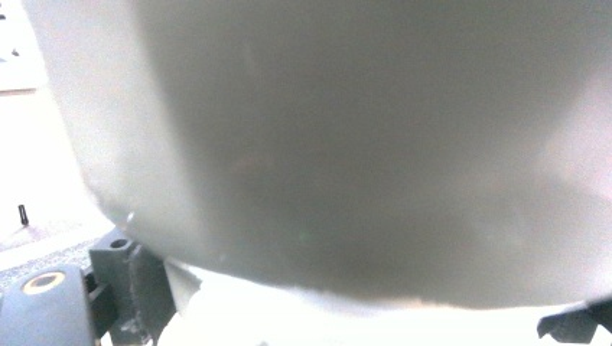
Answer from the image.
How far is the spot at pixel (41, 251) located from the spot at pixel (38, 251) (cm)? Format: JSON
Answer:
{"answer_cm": 0.9}
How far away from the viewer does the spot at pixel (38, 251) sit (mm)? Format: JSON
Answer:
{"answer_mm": 1107}
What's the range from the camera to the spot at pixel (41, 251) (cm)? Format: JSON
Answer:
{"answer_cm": 110.9}
